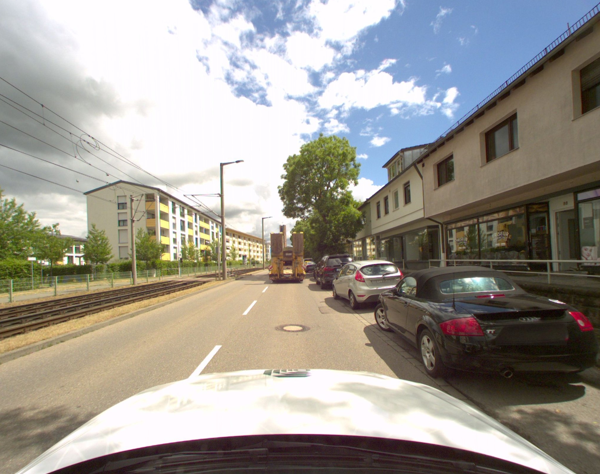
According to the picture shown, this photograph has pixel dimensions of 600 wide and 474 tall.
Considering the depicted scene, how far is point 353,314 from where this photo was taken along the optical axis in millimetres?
8082

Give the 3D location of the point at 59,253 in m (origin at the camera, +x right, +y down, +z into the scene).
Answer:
(-18.34, 1.21, 20.73)

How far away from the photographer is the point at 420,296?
4.41 metres

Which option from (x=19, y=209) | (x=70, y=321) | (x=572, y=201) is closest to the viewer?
(x=70, y=321)

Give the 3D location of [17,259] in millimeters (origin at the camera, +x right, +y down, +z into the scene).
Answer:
(-23193, 1781, 22126)

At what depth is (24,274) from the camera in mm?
18667

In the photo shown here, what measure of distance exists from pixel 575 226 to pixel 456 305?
9.63 meters

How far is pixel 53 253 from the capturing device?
2079 centimetres

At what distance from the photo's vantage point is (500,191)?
1076 cm

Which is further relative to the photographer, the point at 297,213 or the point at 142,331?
the point at 297,213

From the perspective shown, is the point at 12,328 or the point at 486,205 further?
the point at 486,205

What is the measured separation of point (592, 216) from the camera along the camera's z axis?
8825 mm

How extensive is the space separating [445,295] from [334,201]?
22.6 m

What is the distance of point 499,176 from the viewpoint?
35.4ft

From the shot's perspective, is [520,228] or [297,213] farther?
[297,213]

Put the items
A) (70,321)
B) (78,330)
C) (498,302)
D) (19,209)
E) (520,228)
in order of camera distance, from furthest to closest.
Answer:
(19,209) > (520,228) > (70,321) > (78,330) > (498,302)

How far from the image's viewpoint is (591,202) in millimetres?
8898

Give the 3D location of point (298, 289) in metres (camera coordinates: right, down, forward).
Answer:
(-0.13, 2.81, 15.27)

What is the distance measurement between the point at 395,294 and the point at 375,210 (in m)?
20.8

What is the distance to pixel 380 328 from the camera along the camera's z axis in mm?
6315

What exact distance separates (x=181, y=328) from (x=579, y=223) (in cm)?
1110

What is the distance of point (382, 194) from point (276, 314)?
17.7m

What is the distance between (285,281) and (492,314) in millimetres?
17904
